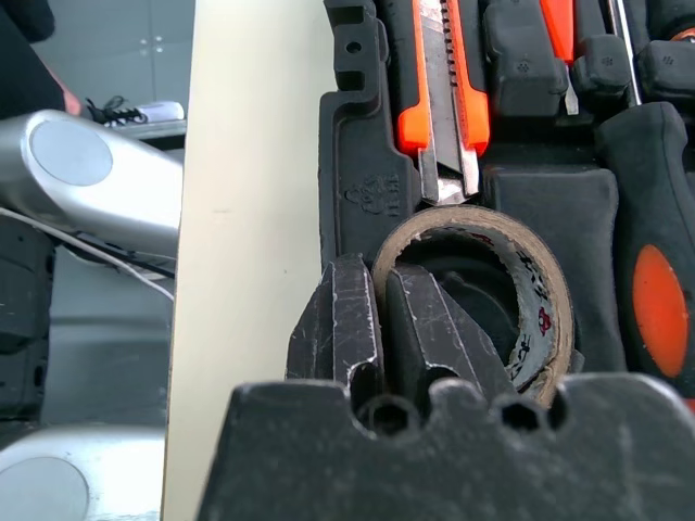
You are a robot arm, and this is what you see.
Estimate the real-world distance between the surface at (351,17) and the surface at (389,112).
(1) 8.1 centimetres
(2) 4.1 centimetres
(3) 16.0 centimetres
(2)
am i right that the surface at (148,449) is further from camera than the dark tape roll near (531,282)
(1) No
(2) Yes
(2)
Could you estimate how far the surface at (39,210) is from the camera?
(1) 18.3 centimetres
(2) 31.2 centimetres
(2)
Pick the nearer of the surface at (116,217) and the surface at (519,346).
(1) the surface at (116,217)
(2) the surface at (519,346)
(2)
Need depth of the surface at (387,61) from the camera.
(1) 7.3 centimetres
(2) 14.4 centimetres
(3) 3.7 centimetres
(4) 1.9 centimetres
(2)
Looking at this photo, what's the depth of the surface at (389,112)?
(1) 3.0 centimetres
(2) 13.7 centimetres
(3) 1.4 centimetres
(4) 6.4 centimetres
(2)
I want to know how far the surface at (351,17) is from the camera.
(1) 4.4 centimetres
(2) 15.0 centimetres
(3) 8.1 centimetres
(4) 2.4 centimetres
(2)
